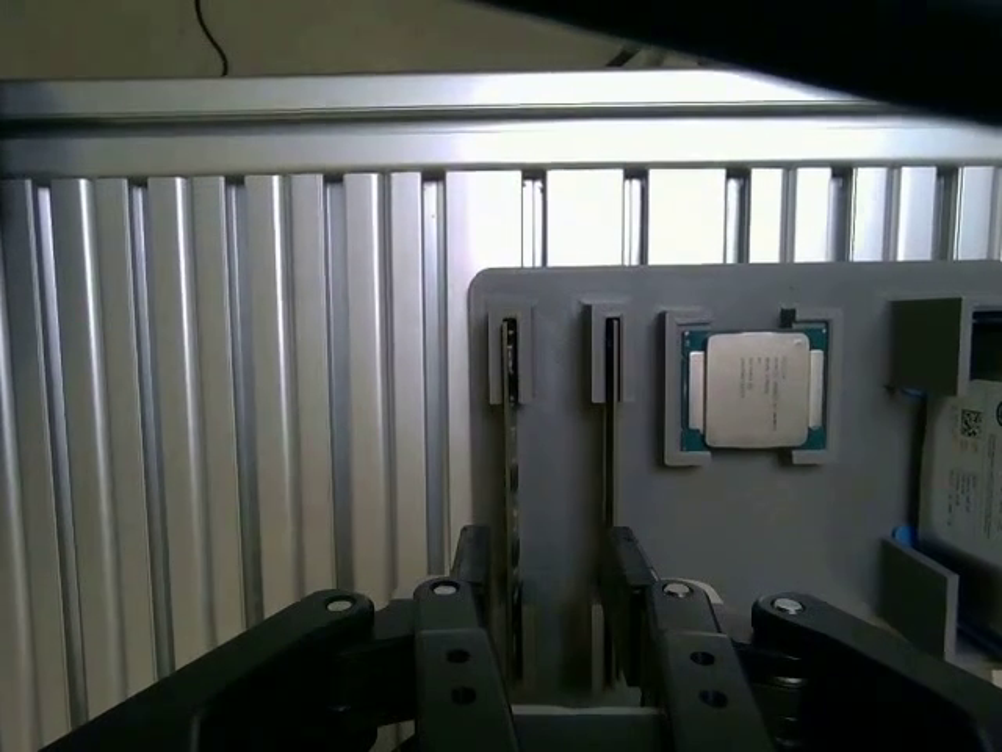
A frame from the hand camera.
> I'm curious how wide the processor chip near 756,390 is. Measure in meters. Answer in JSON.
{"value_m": 0.039}
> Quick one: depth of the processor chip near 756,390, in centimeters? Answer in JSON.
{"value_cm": 22.3}
